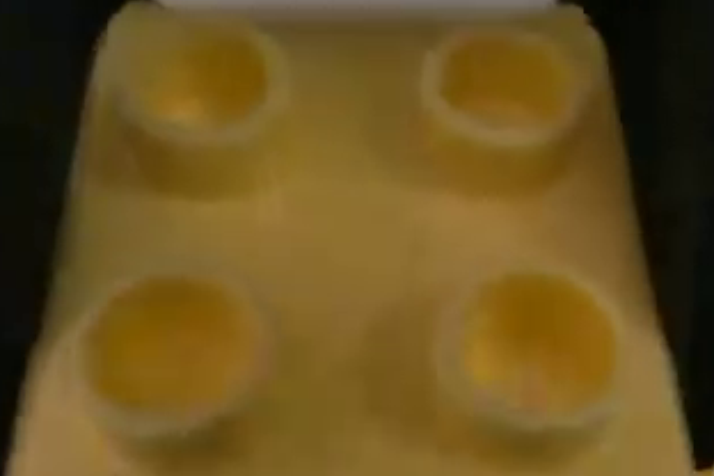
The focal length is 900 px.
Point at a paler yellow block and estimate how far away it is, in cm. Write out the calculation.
Pixel: (351, 385)
Edges: (46, 321), (655, 321)
Size in the image = 655 - 46 = 609 px
Actual size ≈ 3.4 cm
Distance = focal length × actual size / size in the image = 900 × 3.4 / 609 = 5.0 cm
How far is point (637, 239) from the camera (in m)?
0.05
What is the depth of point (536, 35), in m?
0.06
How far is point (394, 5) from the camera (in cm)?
16.4
